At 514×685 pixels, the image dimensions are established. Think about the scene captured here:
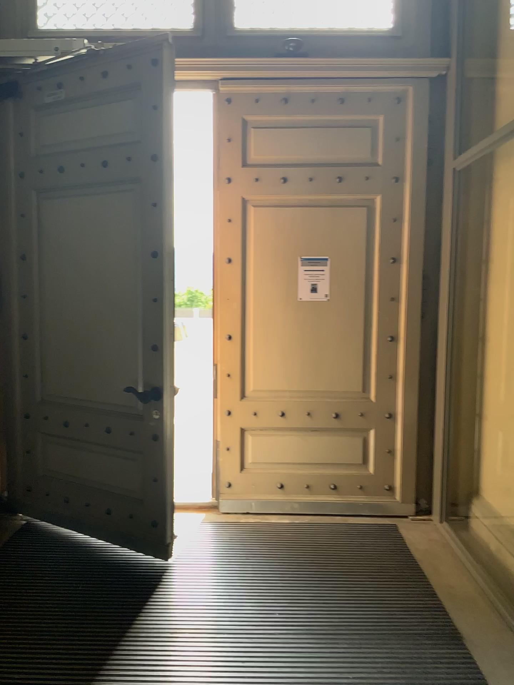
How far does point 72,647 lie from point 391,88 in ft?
11.8

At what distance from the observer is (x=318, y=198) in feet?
12.4

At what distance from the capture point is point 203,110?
3746 mm

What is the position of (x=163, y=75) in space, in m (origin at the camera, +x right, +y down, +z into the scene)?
(-0.50, -1.41, 3.11)

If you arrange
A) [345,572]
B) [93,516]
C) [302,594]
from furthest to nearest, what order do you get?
[93,516] > [345,572] > [302,594]

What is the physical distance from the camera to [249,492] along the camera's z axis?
3.96m

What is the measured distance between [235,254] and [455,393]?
67.9 inches

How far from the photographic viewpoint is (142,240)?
321 centimetres

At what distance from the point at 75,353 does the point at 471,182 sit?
108 inches

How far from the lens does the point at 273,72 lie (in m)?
3.67

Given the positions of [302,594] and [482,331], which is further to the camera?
[482,331]

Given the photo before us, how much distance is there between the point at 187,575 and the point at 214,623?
472 mm

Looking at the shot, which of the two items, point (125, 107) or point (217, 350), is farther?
point (217, 350)

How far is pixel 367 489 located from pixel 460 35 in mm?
2995

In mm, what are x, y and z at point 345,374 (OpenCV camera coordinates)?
(608, 270, 3885)

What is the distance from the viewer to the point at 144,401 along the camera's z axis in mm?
3262

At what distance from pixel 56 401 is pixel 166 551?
1.19 m

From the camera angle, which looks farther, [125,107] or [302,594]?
[125,107]

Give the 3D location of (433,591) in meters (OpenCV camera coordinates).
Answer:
(0.91, 1.32, 2.93)

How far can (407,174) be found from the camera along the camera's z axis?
3752 mm

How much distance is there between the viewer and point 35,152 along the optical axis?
143 inches

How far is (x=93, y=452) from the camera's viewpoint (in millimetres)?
3531

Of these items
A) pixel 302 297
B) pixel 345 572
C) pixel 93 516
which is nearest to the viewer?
pixel 345 572
